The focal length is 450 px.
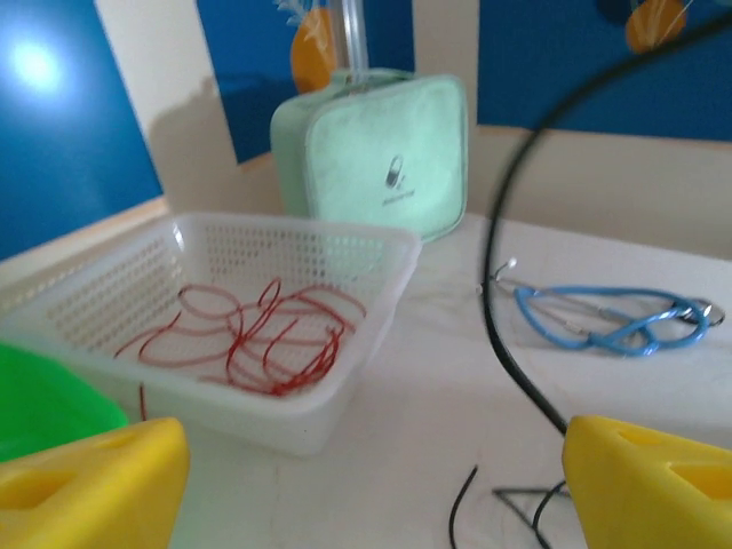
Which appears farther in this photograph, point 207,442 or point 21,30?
point 21,30

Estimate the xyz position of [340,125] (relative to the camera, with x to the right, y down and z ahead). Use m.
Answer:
(-0.029, -0.164, 0.496)

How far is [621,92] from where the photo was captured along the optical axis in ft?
1.928

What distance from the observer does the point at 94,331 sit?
483 millimetres

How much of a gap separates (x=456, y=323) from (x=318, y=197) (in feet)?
0.695

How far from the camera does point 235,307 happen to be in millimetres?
563

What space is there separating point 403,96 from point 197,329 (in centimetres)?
36.9

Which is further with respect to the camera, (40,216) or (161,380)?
(40,216)

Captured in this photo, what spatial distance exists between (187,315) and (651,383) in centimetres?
50.8

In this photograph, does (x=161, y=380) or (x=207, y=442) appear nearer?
(x=161, y=380)

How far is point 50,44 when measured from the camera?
1.516 ft

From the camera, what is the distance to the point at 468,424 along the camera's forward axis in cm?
38.5

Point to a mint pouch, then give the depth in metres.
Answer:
[378, 156], 0.546 metres

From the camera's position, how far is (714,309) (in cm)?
47.0

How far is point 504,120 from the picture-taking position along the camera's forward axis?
69.7cm

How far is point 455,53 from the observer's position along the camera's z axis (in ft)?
2.282

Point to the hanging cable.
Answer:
(490, 313)

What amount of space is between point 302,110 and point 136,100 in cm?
21.4

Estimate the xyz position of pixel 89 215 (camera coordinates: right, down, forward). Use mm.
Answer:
(-330, -69, 531)
